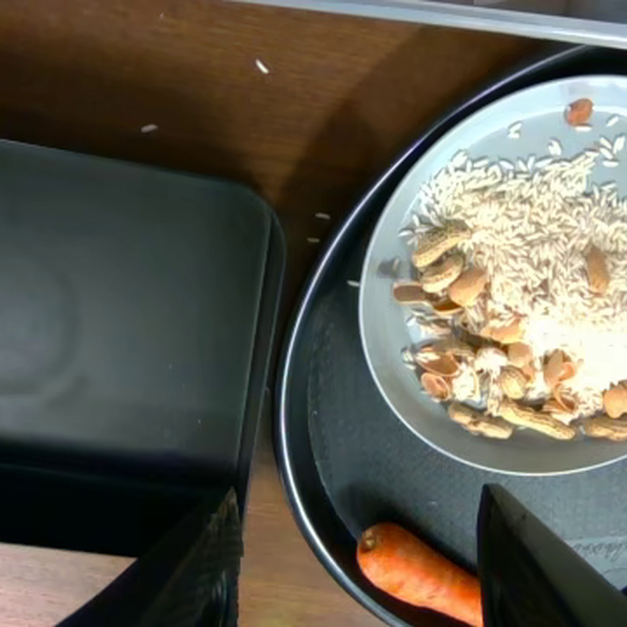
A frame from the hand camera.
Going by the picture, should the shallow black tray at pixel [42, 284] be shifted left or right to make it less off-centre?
right
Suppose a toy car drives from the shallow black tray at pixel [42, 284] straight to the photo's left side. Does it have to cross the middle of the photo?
no
